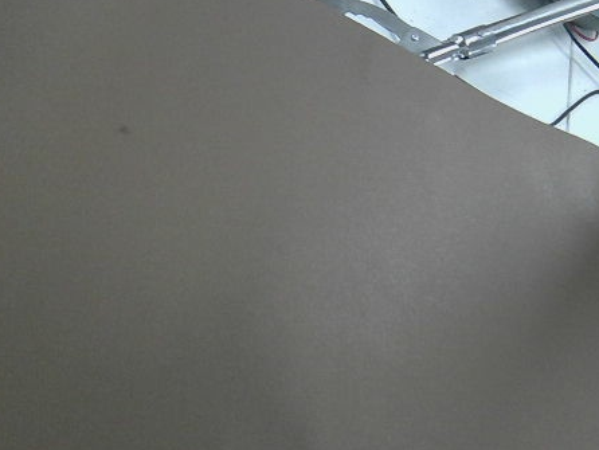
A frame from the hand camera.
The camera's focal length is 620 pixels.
how about the spot at column 367, row 409, is it farther than 9 cm from the camera
Answer in JSON. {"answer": true}
how about the spot at column 22, row 204, is it farther than 10 cm from the camera
Answer in JSON. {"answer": true}
how about the spot at column 114, row 441, is it farther than 10 cm from the camera
Answer in JSON. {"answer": true}
how about the spot at column 320, row 24, is it farther than 20 cm from the camera
Answer in JSON. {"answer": true}
how about the spot at column 184, row 249, is it farther than 16 cm from the camera
Answer in JSON. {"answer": true}
how about the spot at column 394, row 149, is it farther than 20 cm from the camera
Answer in JSON. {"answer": true}
